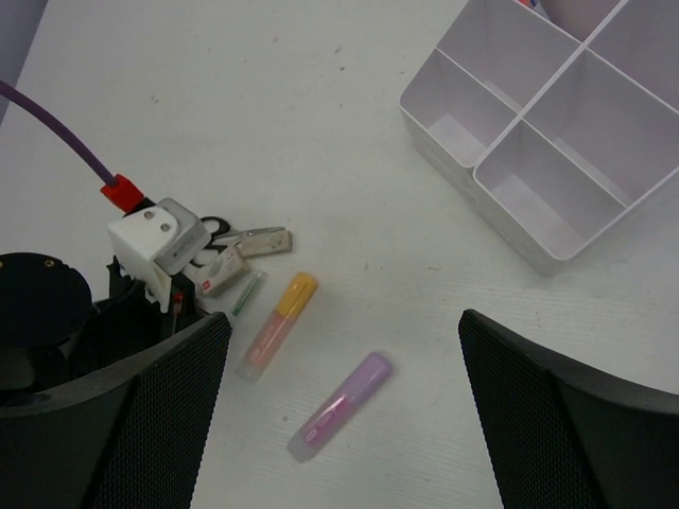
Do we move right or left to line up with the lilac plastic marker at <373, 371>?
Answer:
right
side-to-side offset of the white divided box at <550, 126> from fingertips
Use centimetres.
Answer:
16.3 centimetres to the right
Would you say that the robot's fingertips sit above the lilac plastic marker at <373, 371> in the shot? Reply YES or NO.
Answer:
YES
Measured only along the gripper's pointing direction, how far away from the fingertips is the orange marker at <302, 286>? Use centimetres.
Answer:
15.5 centimetres
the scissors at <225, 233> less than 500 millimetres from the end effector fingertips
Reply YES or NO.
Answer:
YES
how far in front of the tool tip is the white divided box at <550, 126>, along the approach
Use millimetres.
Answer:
214 millimetres
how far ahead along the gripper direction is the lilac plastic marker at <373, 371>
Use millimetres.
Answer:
79 millimetres
